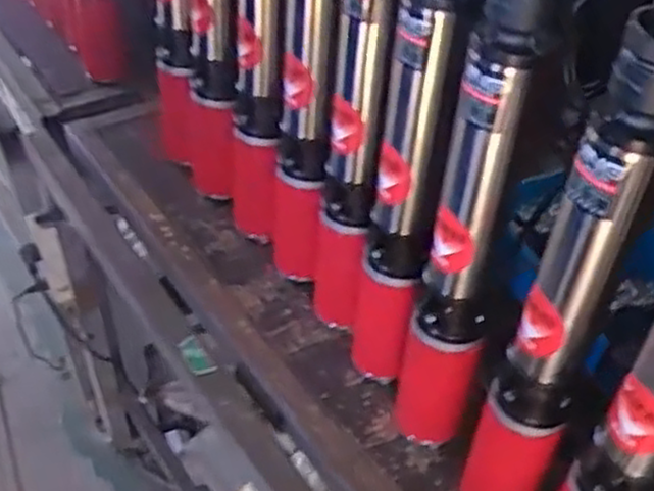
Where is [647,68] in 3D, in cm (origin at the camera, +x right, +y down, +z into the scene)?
(19.4, -10.7, 45.1)

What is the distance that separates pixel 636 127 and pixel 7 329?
180.2 cm

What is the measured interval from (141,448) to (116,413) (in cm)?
9.5

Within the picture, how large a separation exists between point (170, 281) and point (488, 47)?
667mm

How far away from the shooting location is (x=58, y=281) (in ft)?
4.60

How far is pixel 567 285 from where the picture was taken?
0.58 metres

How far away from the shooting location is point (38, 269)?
1384mm

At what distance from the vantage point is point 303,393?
2.936 ft

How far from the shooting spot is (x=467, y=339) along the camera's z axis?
28.84 inches

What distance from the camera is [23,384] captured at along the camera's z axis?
186.8 cm

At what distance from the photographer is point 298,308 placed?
1006 mm

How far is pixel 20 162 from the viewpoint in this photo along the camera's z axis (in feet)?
4.24

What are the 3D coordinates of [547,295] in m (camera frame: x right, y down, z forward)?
(0.176, 0.040, 0.599)

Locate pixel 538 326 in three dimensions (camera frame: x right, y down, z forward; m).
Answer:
(0.171, 0.065, 0.606)

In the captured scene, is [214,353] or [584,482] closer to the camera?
[584,482]

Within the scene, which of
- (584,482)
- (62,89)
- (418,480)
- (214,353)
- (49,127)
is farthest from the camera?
(62,89)

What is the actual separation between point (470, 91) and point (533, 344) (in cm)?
20.7

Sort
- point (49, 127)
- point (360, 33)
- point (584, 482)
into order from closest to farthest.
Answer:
point (584, 482) → point (360, 33) → point (49, 127)

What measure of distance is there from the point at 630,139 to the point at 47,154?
100.0cm

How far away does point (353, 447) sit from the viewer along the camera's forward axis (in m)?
0.85

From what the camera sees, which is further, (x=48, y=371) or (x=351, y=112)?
(x=48, y=371)

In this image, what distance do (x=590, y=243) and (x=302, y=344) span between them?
1.611 ft

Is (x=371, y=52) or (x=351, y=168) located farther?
(x=351, y=168)
